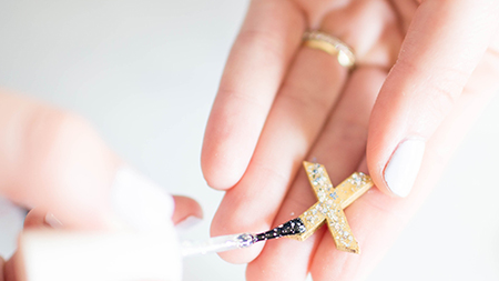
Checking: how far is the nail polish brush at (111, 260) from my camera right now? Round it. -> Estimated at 14 cm.
